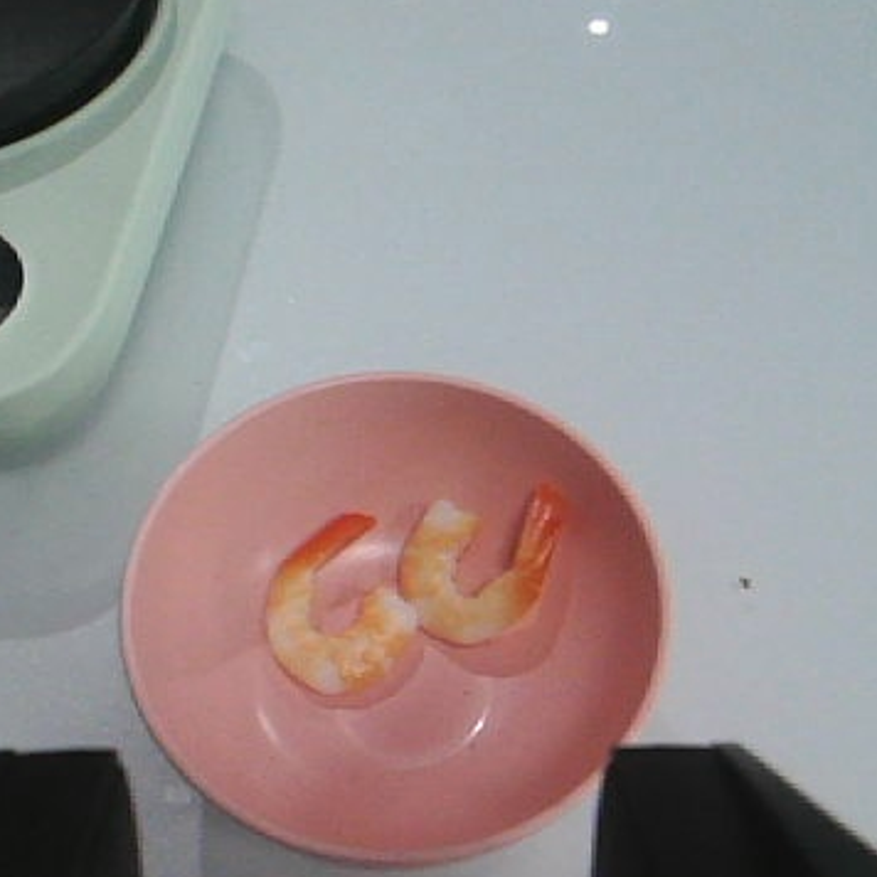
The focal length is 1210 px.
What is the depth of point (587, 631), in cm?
32.5
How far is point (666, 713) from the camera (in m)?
0.340
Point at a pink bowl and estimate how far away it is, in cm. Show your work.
Pixel: (452, 759)
Opposite edges: (124, 619), (663, 619)
Span in the image = 663 - 124 = 539 px
Physical span: about 13.2 cm
Distance from the camera = focal length * physical span / span in the image = 1210 * 13.2 / 539 = 29.6 cm
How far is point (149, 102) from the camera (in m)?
0.395
